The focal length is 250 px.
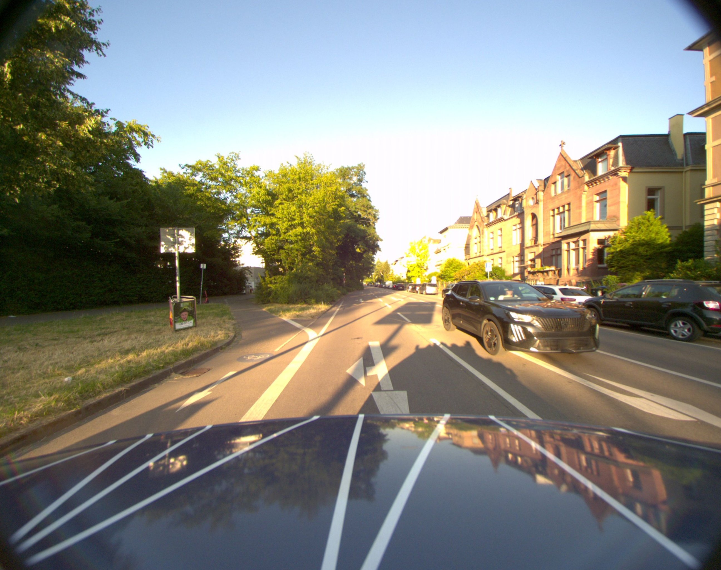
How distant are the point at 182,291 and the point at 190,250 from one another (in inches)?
712

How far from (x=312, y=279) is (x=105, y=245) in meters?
11.8

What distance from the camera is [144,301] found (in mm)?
19810

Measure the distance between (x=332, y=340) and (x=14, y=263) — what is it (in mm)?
15792

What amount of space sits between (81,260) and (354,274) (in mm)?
48593

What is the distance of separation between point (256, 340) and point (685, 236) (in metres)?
26.8

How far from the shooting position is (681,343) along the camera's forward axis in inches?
255

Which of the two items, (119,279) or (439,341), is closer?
(439,341)

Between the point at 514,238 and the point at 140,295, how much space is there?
39.8 metres

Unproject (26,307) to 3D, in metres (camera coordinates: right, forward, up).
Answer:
(-16.33, 12.33, -0.97)

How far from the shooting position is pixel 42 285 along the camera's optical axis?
12942mm

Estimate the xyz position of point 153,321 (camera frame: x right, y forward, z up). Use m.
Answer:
(-8.63, 10.47, -1.39)

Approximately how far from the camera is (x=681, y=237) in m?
16.9

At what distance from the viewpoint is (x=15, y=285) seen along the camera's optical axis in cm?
1175

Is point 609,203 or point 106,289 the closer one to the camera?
point 106,289

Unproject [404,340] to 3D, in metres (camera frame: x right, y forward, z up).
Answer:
(1.22, 7.24, -1.51)

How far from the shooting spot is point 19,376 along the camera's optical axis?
4.39m

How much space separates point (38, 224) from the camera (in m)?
12.0

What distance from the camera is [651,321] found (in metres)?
7.21

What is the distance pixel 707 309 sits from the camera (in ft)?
20.0

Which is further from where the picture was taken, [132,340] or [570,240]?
[570,240]

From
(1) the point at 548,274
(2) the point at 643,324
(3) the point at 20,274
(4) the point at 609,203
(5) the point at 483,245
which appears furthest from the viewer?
(5) the point at 483,245

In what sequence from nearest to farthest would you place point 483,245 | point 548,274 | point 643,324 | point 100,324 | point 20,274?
point 643,324, point 100,324, point 20,274, point 548,274, point 483,245
